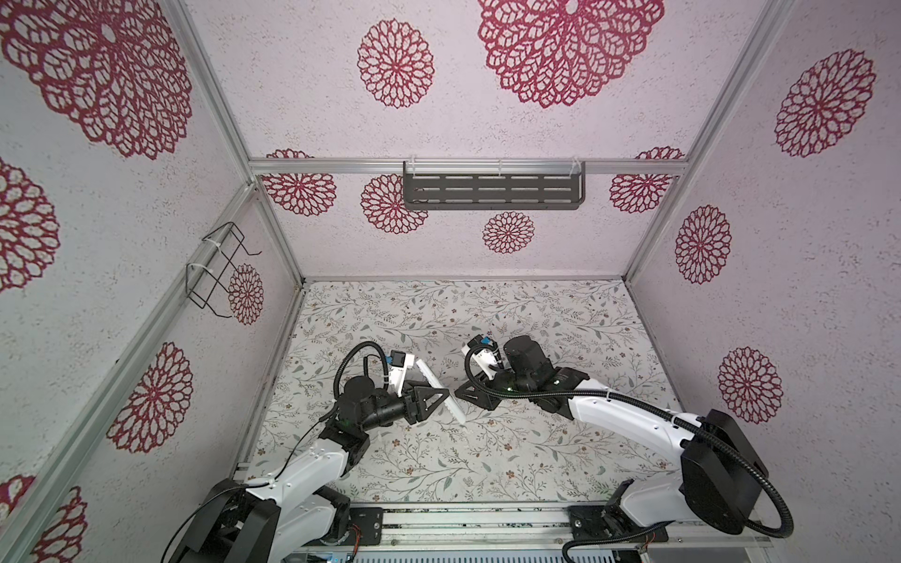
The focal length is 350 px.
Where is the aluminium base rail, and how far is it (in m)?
(375, 528), 0.744 m
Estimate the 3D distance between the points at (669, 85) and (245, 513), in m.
1.172
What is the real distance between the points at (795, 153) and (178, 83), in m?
1.249
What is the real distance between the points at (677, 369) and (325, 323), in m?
1.081
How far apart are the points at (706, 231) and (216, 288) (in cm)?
121.4
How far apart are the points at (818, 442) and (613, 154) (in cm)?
77.0
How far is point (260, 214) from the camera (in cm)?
103.2
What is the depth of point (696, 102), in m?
0.846
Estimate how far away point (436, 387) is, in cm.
74.6
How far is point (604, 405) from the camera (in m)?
0.542
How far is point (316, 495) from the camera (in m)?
0.651
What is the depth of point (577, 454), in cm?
85.5
